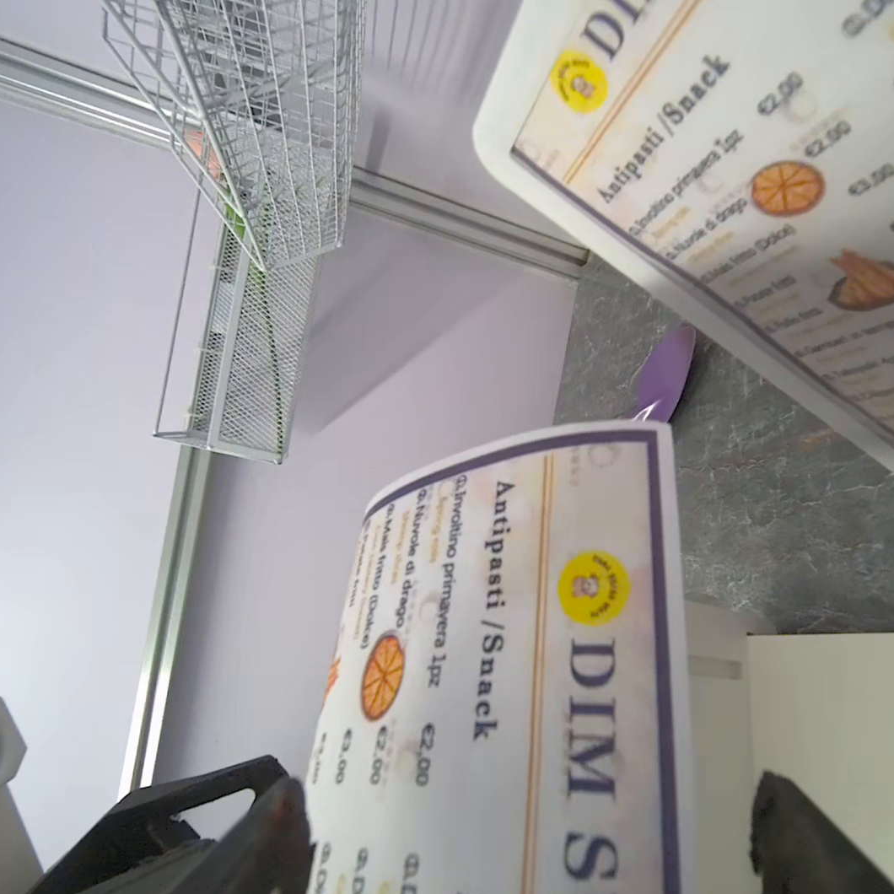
Question: Is the gripper's aim off the menu near (492, 778) by no more than 2 cm?
a: No
b: Yes
Answer: b

Question: Is the purple trowel near (661, 381) within a radius of 20 cm around the gripper fingertips?
a: No
b: Yes
Answer: a

Question: How much farther forward along the gripper's pointing direction is the menu near (492, 778) than the fingertips?
Answer: 1.0 cm.

